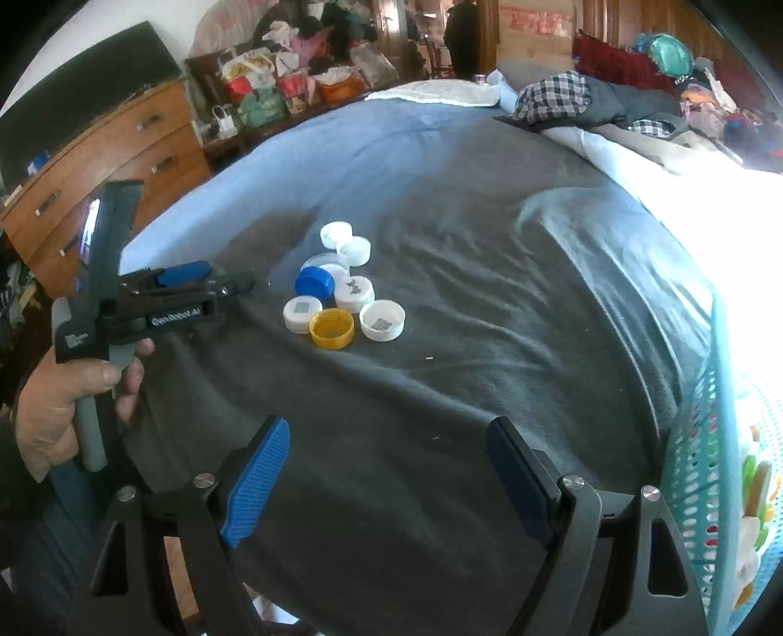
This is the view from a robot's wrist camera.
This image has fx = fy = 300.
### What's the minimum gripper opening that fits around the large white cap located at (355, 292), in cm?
3.1 centimetres.

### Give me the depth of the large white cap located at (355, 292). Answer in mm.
218 millimetres.

